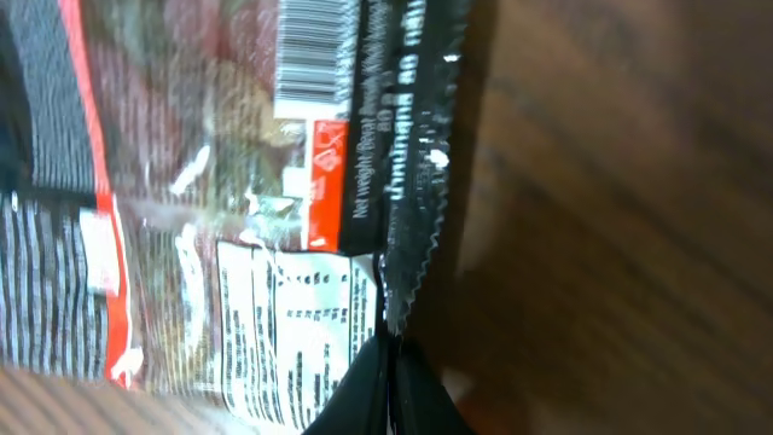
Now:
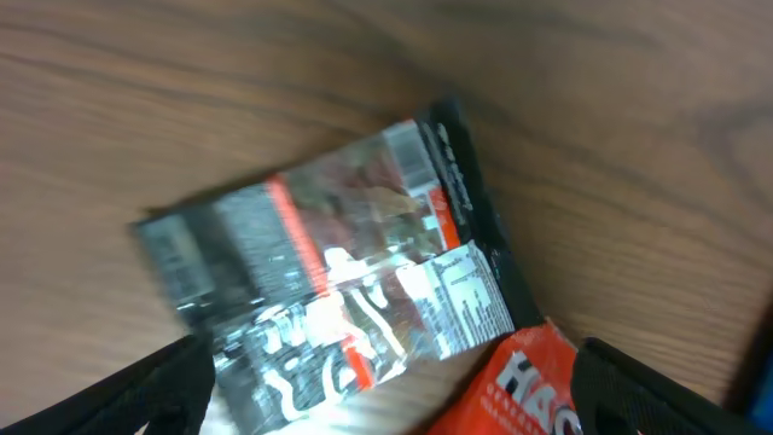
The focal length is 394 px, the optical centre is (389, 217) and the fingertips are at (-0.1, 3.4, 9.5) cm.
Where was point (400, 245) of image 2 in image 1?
[230, 198]
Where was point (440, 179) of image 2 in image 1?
[352, 106]
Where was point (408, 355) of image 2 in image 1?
[183, 379]
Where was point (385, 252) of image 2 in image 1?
[205, 194]
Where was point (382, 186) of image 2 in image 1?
[240, 67]
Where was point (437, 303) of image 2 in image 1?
[251, 334]
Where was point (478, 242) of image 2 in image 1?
[378, 266]
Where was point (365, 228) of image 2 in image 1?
[187, 133]
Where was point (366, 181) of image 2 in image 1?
[221, 44]
